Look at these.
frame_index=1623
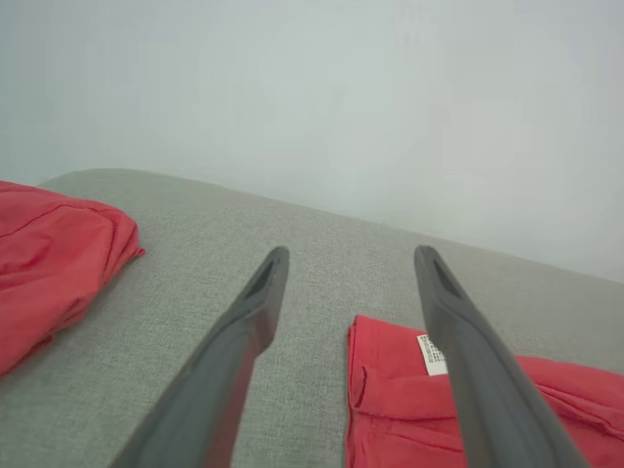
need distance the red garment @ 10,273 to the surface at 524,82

653 mm

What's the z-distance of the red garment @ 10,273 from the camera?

It's roughly 220 mm from the lens.

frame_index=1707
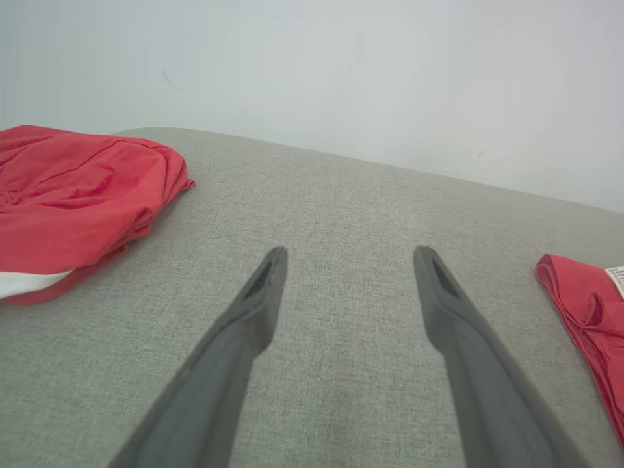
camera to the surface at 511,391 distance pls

It's about 54 mm away.

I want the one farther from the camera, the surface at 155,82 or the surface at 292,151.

The surface at 155,82 lies farther out.

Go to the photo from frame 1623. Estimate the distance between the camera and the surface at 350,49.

I'd say 480 mm.

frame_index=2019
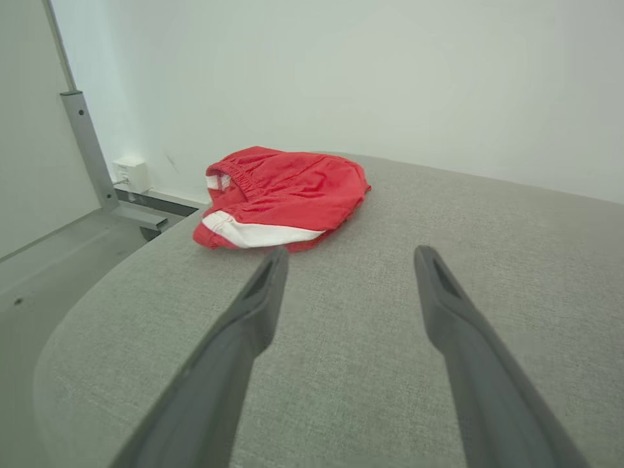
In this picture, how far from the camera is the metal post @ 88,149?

About 833 mm from the camera.

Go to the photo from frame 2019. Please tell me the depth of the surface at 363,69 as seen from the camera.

The camera is 633 mm from the surface at 363,69.

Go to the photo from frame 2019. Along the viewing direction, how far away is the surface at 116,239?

It's 959 mm away.

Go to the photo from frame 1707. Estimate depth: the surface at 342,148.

The depth is 595 mm.

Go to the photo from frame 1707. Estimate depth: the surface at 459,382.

The camera is 66 mm from the surface at 459,382.

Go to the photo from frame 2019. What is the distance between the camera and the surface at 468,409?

Looks like 61 mm.

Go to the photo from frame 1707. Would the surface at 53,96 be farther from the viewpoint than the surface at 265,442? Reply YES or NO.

YES

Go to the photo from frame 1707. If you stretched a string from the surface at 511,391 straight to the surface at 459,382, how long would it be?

Approximately 14 mm.

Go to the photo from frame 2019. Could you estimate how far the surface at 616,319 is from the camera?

Somewhere near 212 mm.

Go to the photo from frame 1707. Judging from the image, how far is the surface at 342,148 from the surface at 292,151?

I'd say 204 mm.

